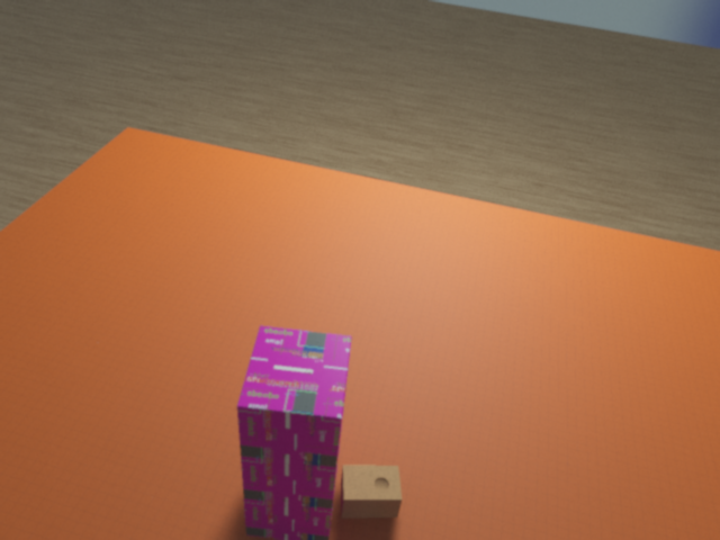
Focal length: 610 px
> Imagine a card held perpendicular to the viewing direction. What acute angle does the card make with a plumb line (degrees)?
40 degrees
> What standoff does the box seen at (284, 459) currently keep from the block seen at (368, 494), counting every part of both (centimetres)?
0.6 centimetres
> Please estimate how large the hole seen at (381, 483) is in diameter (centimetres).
1.6 centimetres
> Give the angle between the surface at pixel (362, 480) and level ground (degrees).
0 degrees
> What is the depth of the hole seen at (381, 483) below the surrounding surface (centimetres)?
0.4 centimetres
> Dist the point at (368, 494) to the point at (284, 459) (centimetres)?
15.2 centimetres
